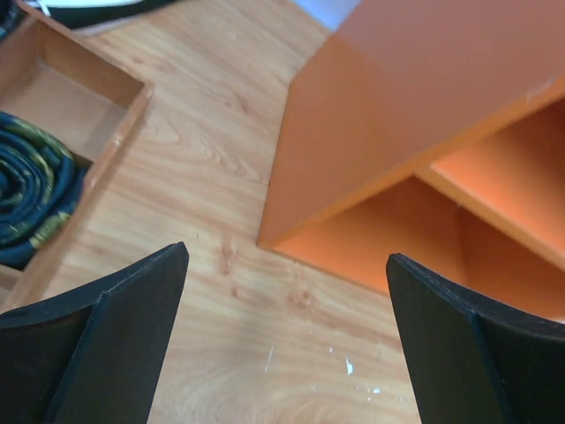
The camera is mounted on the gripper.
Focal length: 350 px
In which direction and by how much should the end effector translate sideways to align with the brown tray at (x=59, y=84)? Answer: 19.1 cm left, more or less.
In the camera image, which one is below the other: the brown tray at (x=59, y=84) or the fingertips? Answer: In the camera image, the fingertips are below the brown tray at (x=59, y=84).
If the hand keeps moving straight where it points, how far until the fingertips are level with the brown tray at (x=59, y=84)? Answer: The brown tray at (x=59, y=84): 17.6 cm.
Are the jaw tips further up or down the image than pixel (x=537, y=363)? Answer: The jaw tips are further up in the image.
